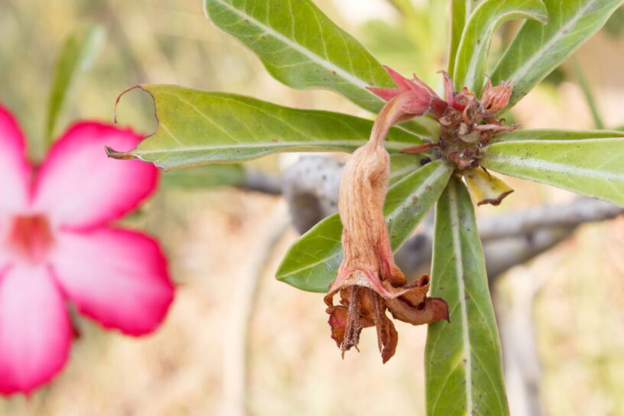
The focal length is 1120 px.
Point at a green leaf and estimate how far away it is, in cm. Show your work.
Pixel: (244, 129)
Opposite edges: (110, 153), (420, 138)
Apparent span = √((420 − 110)² + (153 − 138)²) = 310 px
True span ≈ 5.4 cm
Distance = focal length × true span ÷ apparent span = 1120 × 5.4 ÷ 310 = 19.5 cm
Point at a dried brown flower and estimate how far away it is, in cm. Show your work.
Pixel: (372, 240)
Opposite edges: (384, 360), (398, 80)
Apparent span = √((398 − 384)² + (360 − 80)²) = 280 px
True span ≈ 4.3 cm
Distance = focal length × true span ÷ apparent span = 1120 × 4.3 ÷ 280 = 17.2 cm
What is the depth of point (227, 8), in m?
0.194
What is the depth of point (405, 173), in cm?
20.0
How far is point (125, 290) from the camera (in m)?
0.270
